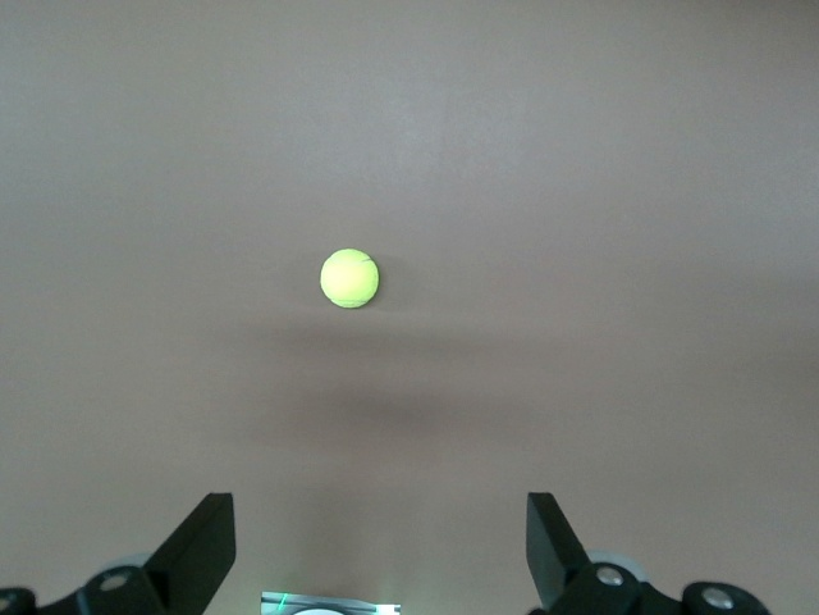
<question>Does the tennis ball lie left or right of the jaws?</question>
<answer>Left.</answer>
<question>Forward gap along the gripper's axis between gripper tips and the tennis ball? Measure in cm.</question>
<answer>38.9 cm.</answer>
<question>In the robot's wrist image, does the tool tip move up or down to aim at the tennis ball?</question>
<answer>Up.</answer>
